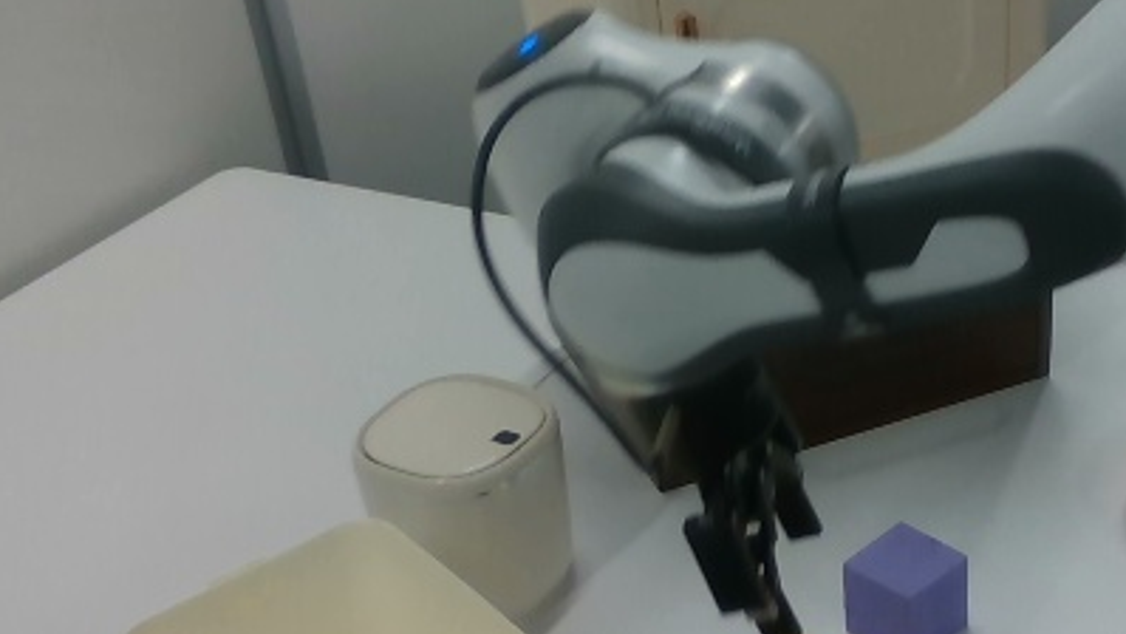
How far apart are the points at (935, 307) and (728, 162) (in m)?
0.116
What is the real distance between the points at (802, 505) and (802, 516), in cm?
0.8
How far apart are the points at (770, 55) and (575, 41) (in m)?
0.090
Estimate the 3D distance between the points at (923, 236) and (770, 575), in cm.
30.8
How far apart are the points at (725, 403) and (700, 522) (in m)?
0.062
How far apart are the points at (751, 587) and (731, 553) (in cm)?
2.2
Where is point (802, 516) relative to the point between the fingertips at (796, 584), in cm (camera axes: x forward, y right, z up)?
2.8, 0.5, 3.6
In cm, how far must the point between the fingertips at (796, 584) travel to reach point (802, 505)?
4.9
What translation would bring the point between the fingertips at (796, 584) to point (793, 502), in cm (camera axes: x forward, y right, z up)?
2.3, -0.1, 4.5
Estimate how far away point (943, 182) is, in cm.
63.9
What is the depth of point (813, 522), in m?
1.009
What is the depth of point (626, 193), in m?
0.700
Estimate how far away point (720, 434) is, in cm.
88.6
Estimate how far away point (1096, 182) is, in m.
0.624
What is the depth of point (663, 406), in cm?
88.0
